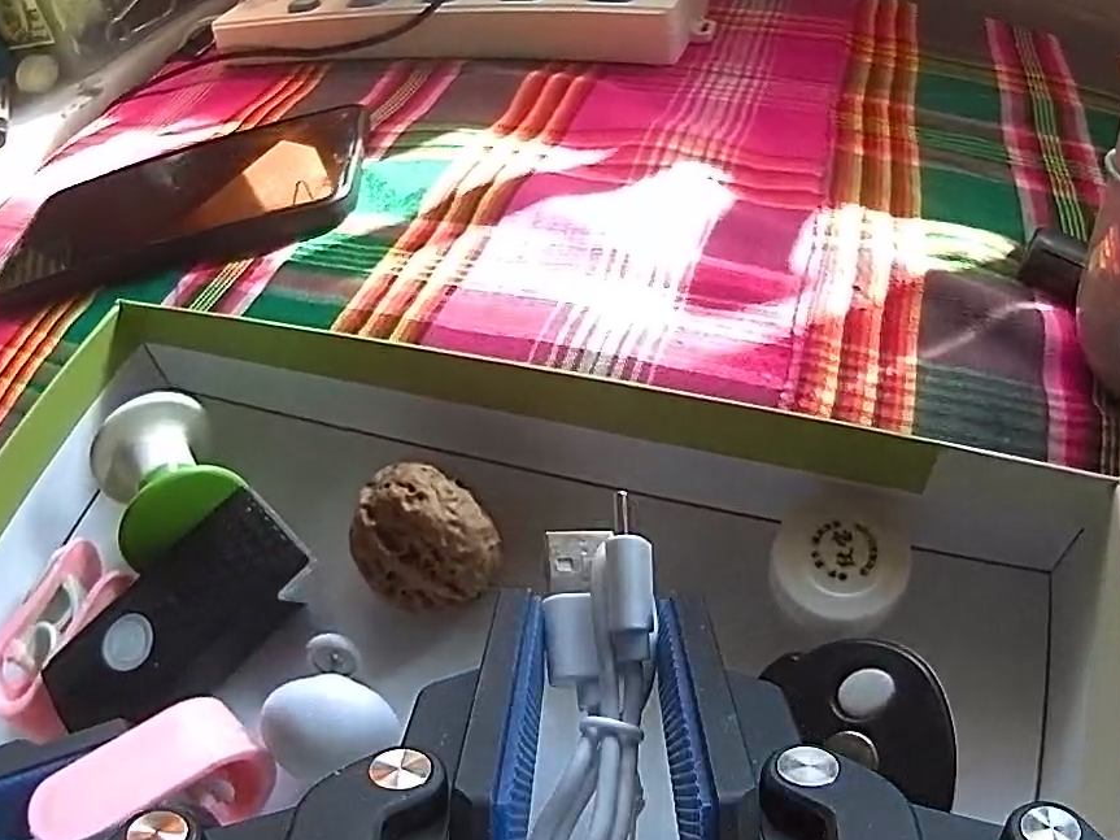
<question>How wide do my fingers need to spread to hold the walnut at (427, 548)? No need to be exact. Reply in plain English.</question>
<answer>Approximately 1 inch.</answer>
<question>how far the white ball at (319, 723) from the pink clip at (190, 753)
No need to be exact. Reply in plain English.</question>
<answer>Approximately 1 inch.</answer>
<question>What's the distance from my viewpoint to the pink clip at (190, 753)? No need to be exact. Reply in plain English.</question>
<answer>5 inches or so.</answer>
